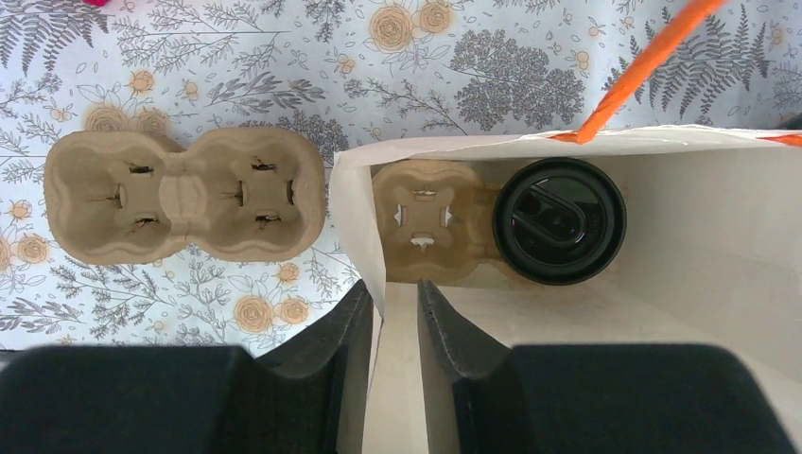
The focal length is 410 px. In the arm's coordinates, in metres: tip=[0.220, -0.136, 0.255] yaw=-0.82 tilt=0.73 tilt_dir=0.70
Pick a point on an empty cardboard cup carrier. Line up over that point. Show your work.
Empty cardboard cup carrier: at (184, 193)
Spot straight below the gripper: (390, 218)
Offset right in the image ≈ -0.161 m
Offset up in the image ≈ 0.024 m
Image right, in the arm's axes = (cos(yaw), sin(yaw)) = (cos(-0.82), sin(-0.82)) = (0.682, -0.731)
Image up, in the arm's axes = (-sin(yaw), cos(yaw)) = (0.731, 0.682)
Move = offset right · image right + offset up · image up = -0.161 · (0.682, -0.731) + 0.024 · (0.731, 0.682) = (-0.092, 0.134) m
Goal = tip + move = (0.220, -0.136) + (-0.092, 0.134) = (0.128, -0.002) m
Distance to move = √((-0.092)² + 0.134²) = 0.163 m
Lined up to begin with (within 0.02 m)? 0.163 ≥ 0.02, so no
